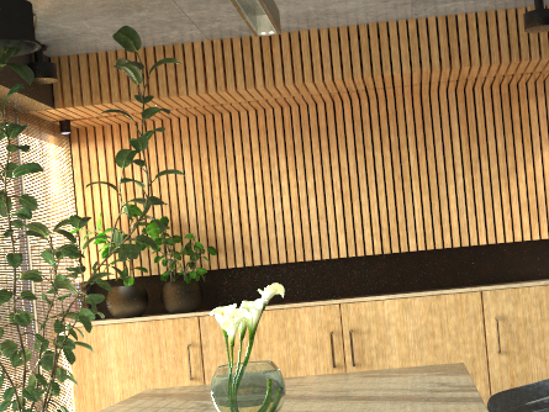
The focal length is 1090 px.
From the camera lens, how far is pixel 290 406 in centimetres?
474

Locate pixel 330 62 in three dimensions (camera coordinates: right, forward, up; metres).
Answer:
(0.46, 8.98, 1.16)

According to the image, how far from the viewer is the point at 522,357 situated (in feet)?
30.1

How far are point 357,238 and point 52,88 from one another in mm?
2970

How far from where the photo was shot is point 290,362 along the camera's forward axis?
9.41 meters

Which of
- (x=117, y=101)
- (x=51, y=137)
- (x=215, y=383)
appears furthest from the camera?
(x=51, y=137)

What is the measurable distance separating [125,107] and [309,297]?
8.00 ft

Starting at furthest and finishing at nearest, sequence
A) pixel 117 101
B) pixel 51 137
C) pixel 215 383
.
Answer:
pixel 51 137 > pixel 117 101 > pixel 215 383

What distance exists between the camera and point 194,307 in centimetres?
978

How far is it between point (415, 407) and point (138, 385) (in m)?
5.62

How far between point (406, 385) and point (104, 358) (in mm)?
4985

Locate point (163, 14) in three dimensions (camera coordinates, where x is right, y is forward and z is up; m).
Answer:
(-0.80, 8.16, 1.39)

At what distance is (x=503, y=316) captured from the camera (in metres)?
9.20

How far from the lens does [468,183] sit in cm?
990

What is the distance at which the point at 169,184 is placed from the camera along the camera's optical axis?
10258mm

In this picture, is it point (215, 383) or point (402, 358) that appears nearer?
point (215, 383)

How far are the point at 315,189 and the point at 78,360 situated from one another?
8.74 ft

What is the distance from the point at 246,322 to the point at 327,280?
19.6 feet

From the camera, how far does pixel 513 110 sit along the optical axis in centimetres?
989

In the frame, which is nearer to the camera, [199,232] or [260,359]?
[260,359]

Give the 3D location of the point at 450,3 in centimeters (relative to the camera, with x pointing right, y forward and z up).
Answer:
(136, 849, 156)

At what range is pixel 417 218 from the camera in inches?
392

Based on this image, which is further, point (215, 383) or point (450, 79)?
point (450, 79)
